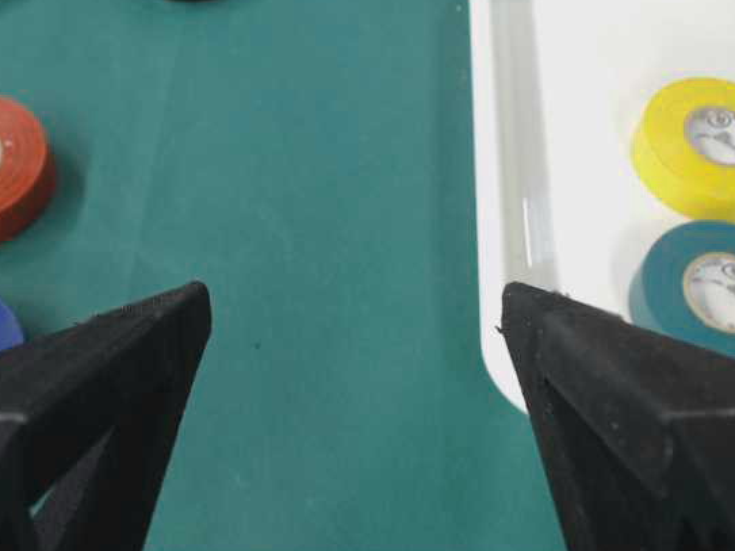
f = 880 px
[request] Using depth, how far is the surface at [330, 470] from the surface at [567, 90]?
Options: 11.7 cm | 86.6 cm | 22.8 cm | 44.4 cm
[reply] 22.8 cm
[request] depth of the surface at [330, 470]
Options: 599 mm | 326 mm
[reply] 326 mm
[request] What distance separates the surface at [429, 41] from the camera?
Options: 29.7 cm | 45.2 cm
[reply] 45.2 cm
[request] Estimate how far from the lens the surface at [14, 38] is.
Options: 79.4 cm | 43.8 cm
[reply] 43.8 cm
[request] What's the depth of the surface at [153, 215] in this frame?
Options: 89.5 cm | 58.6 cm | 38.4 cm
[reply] 38.4 cm
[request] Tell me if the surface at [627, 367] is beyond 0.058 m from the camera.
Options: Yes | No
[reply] Yes
